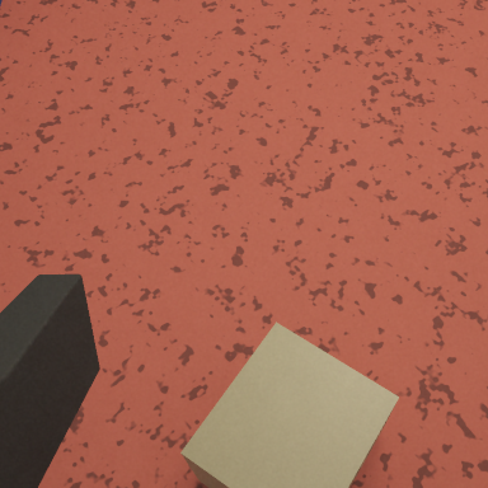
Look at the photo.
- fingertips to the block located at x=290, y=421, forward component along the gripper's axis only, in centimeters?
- 1.8 cm
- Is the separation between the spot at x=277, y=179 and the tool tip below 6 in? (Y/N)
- Y
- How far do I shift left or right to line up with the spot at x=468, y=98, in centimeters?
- right: 6.5 cm
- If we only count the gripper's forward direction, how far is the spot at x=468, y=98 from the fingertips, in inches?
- 6.3 in
